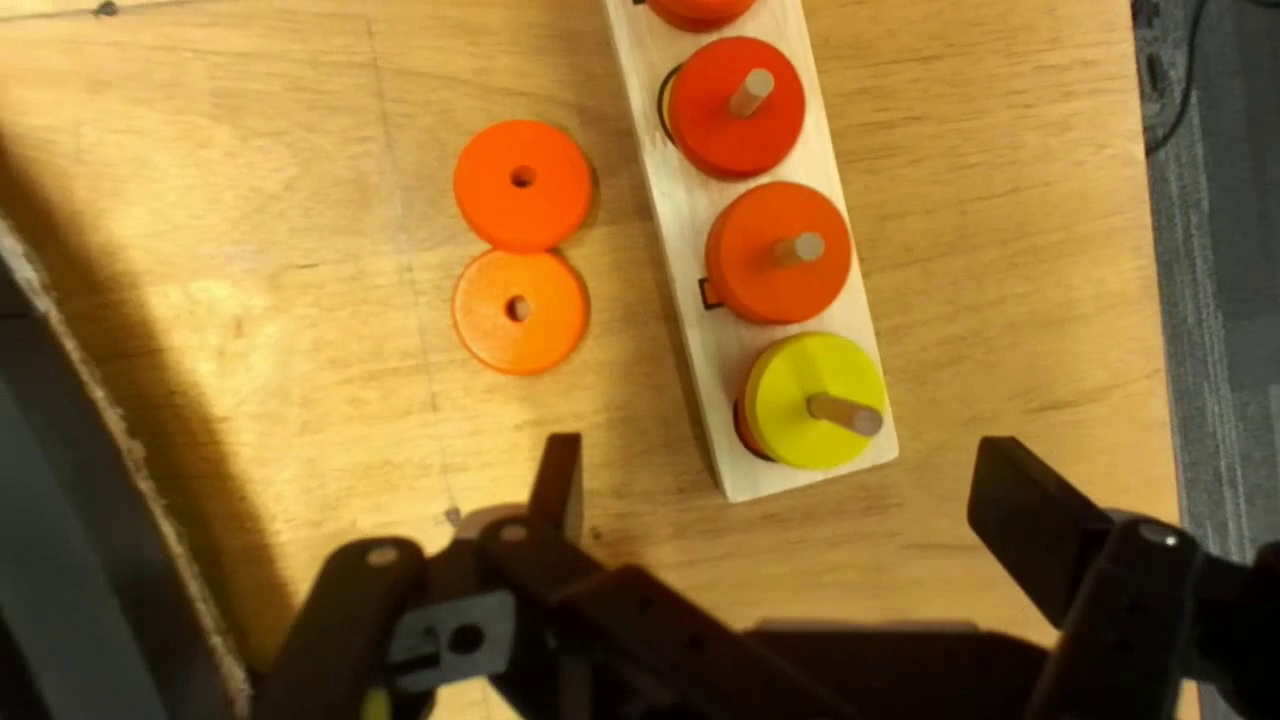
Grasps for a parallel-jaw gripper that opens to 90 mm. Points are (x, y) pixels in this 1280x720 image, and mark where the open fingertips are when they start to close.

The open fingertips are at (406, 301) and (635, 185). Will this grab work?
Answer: Yes

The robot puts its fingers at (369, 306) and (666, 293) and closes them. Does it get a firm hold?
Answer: Yes

